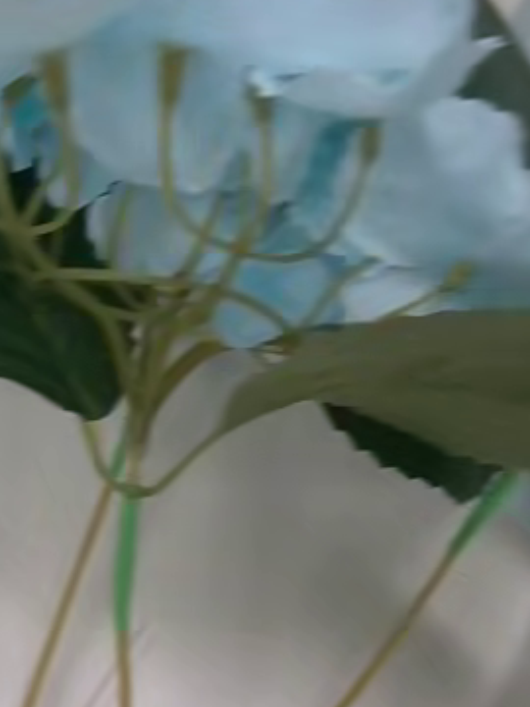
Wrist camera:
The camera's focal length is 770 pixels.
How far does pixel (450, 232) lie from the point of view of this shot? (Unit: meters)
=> 0.155 meters from the camera.
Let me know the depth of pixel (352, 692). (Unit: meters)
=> Looks like 0.229 meters.
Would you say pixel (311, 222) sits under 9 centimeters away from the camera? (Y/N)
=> N.
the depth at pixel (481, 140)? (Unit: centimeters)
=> Depth: 14.5 centimeters.
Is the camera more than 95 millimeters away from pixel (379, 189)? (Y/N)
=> Y.
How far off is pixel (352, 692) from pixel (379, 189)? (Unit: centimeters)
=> Estimated: 15.4 centimeters.
